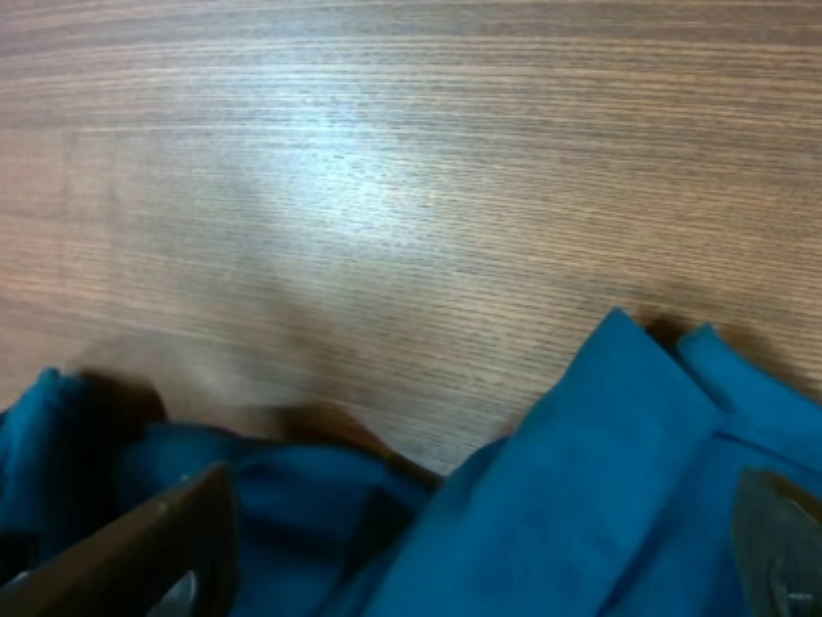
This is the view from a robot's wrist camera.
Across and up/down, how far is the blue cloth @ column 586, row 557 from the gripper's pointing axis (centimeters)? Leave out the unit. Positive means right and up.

[2.9, -10.4]

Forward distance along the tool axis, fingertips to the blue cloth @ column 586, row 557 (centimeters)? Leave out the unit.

7.9

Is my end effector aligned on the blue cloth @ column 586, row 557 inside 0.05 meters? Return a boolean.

false

